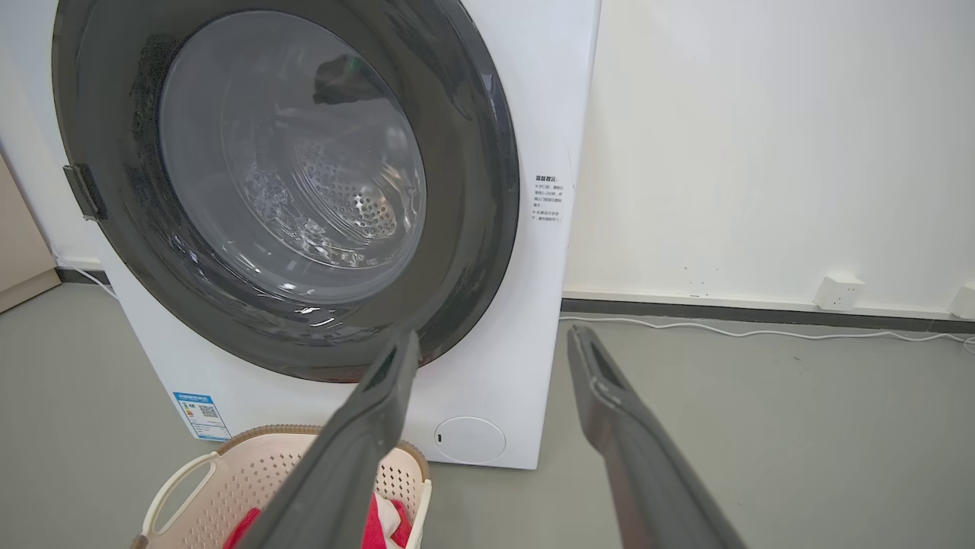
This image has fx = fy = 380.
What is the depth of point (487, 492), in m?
0.574
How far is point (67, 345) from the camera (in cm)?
91.3
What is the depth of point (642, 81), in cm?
73.9
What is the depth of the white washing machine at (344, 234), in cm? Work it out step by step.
Actual size ≈ 53.1 cm
Opposite edges: (104, 234), (568, 234)
Size in pixels = 568 - 104 = 464 px
Depth = focal length × actual size / size in pixels = 380 × 53.1 / 464 = 43.5 cm
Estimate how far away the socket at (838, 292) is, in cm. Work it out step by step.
Actual size ≈ 9.8 cm
Opposite edges: (828, 311), (848, 275)
Size in pixels = √((848 - 828)² + (311 - 275)²) = 41 px
Depth = focal length × actual size / size in pixels = 380 × 9.8 / 41 = 90.8 cm
